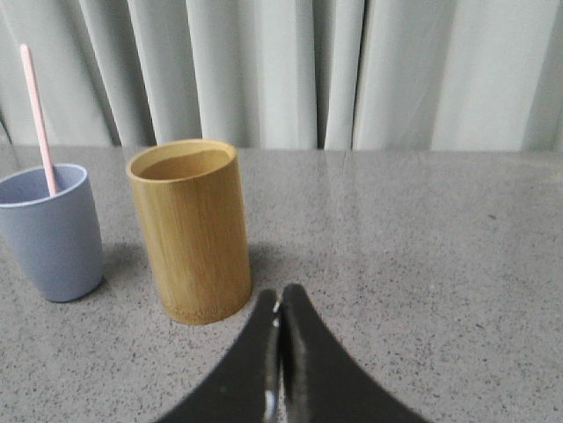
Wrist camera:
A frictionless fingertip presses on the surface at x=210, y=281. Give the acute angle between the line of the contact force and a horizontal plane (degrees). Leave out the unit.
1
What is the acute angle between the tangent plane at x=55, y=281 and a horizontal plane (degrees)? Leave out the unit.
82
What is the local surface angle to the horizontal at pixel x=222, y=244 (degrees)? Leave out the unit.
90
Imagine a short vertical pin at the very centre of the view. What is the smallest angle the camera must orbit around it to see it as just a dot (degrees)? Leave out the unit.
61
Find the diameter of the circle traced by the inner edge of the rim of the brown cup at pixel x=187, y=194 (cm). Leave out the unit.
8
